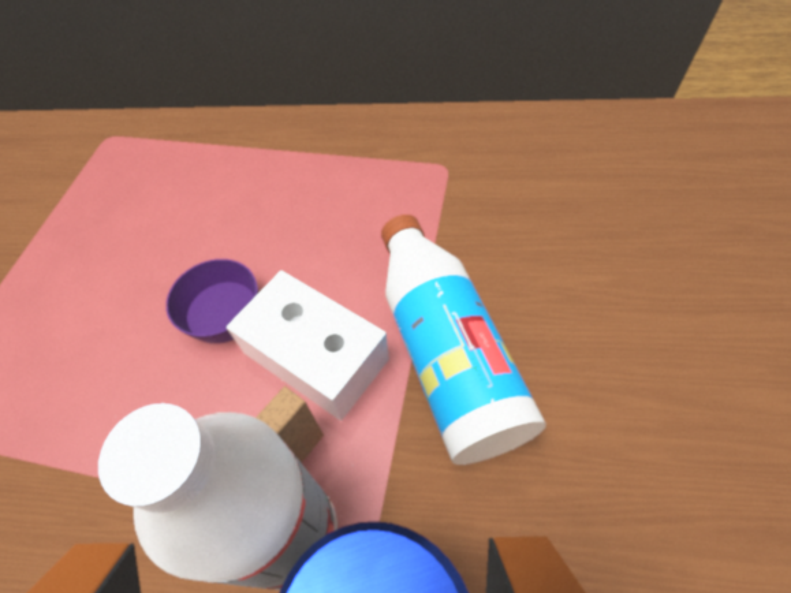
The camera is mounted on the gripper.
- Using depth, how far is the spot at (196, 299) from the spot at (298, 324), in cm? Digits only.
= 11
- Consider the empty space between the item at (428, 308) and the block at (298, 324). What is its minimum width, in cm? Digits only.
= 1
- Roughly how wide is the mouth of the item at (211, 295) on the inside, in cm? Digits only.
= 6
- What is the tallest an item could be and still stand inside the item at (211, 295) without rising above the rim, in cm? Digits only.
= 2
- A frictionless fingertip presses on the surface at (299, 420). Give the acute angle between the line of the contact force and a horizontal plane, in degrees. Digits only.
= 1
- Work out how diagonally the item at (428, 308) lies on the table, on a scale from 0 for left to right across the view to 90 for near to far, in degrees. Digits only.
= 71
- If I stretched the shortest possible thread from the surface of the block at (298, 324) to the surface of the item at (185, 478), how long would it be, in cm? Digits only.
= 4
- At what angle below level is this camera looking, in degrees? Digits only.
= 56
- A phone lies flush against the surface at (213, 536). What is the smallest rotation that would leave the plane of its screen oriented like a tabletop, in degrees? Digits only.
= 62
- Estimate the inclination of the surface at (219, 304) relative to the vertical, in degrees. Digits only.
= 90
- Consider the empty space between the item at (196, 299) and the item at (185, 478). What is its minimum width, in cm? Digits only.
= 10
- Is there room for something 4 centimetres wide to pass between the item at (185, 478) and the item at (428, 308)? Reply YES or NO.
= YES
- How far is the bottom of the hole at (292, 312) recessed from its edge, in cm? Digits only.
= 2
